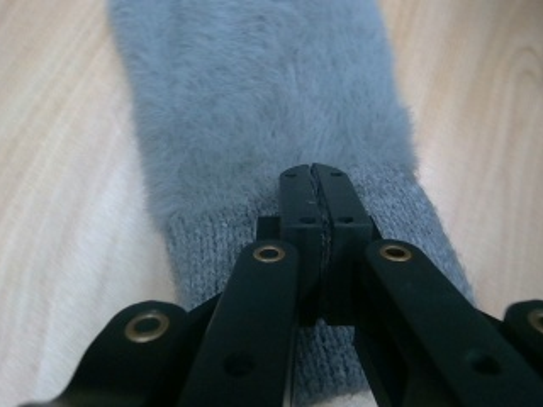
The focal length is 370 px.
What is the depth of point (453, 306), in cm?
6.0
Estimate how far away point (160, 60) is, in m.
0.14
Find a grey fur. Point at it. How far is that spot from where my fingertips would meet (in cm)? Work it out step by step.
Where the fingertips would meet: pixel (318, 210), depth ≈ 11.2 cm
Grey fur: pixel (262, 73), depth ≈ 14.2 cm
Forward = object depth − fingertip depth = 14.2 − 11.2 = 3.0 cm
Right of the fingertips ≈ -1.9 cm
Down from the fingertips ≈ -5.2 cm
Distance = √(forward² + right² + down²) = √(3.0² + (-1.9)² + (-5.2)²) = 6.3 cm
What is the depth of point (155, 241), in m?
0.12
